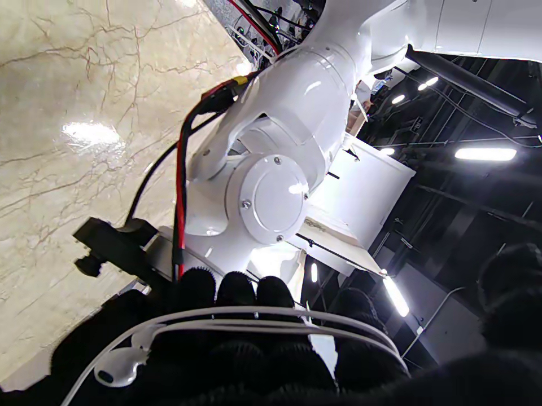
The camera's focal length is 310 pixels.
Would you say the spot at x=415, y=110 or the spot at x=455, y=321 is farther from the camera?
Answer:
spot at x=415, y=110
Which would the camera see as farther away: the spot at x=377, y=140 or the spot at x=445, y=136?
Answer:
spot at x=377, y=140
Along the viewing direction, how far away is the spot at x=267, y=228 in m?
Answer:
0.24
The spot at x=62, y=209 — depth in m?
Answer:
0.45
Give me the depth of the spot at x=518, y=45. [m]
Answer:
0.34
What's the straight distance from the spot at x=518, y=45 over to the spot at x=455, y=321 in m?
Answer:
3.23
